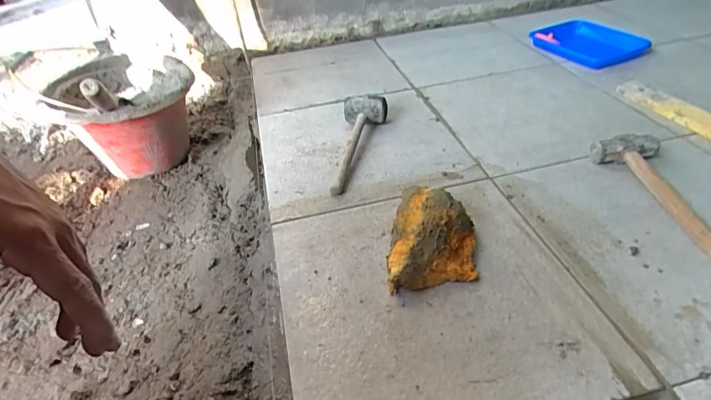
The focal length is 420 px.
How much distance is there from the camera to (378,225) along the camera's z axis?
0.682 m

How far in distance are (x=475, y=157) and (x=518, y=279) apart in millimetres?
308

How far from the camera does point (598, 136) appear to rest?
882 millimetres

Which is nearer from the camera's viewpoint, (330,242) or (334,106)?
(330,242)

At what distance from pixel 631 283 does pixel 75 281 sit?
636 mm

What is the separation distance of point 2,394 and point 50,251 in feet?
1.607

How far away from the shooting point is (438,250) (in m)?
0.574

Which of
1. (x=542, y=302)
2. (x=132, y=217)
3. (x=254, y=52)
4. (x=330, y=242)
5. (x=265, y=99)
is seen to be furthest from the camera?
(x=254, y=52)

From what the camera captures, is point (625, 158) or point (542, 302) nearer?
point (542, 302)

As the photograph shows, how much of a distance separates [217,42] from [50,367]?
3.216 feet

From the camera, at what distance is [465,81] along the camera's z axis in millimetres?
1112

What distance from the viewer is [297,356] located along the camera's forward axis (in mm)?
514

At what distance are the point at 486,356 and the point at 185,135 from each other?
837mm

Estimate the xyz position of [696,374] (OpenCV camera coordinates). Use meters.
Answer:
(0.384, 0.197, 0.468)

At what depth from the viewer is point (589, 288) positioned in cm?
56.6

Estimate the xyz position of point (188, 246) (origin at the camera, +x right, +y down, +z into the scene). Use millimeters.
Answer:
(-311, 86, 773)

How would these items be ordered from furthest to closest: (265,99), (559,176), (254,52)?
1. (254,52)
2. (265,99)
3. (559,176)

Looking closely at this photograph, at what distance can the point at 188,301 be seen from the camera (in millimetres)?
666

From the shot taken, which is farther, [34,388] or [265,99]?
[265,99]

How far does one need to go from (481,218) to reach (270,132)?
517 mm

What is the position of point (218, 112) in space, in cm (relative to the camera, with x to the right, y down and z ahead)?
(-36.8, -23.4, 111.6)

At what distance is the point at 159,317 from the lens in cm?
65.1

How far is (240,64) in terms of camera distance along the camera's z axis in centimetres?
129.8
